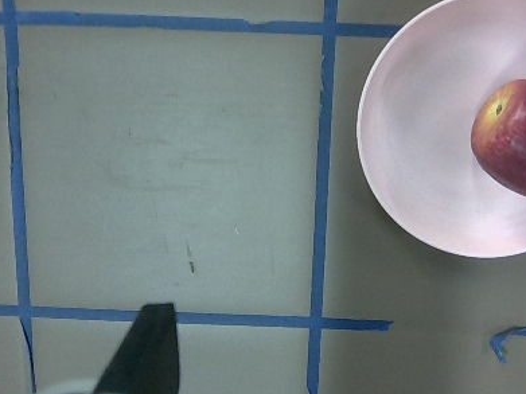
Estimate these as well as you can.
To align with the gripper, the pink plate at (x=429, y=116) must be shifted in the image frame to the left.
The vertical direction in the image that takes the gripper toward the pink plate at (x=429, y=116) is up.
